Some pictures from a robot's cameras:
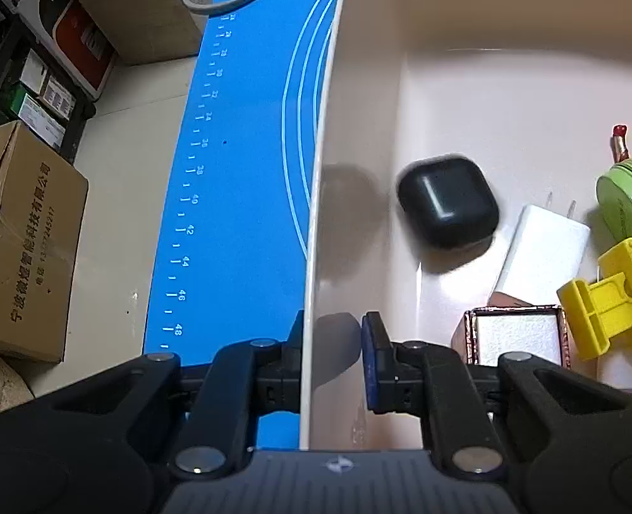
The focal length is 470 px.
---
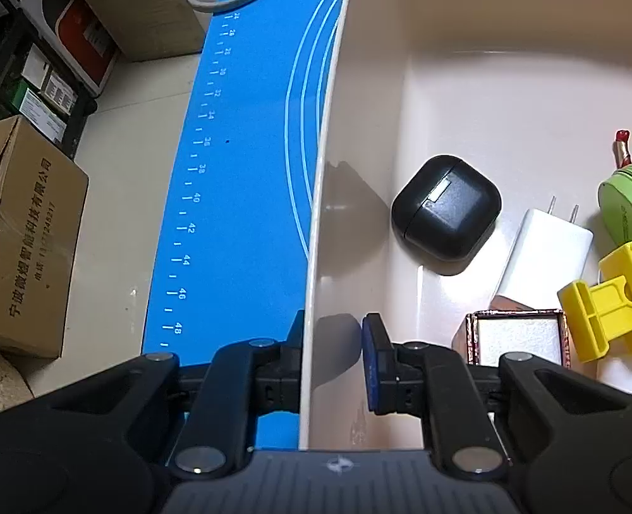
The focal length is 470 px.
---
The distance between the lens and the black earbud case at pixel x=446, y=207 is 20.8 centimeters.
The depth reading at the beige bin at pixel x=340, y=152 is 13.8 centimeters.
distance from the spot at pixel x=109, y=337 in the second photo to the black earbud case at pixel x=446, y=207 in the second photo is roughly 71.9 centimeters
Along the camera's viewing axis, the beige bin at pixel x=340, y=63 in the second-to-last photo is 14.1 centimeters out.
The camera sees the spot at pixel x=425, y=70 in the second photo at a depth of 26.2 centimeters.
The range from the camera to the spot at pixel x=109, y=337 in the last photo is 76.5 centimeters.
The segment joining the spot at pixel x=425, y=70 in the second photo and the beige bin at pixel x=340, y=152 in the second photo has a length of 15.9 centimeters.
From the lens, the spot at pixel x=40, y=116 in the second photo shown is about 82.3 centimeters away.
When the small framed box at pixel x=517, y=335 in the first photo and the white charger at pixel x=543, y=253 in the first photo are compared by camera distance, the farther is the white charger.
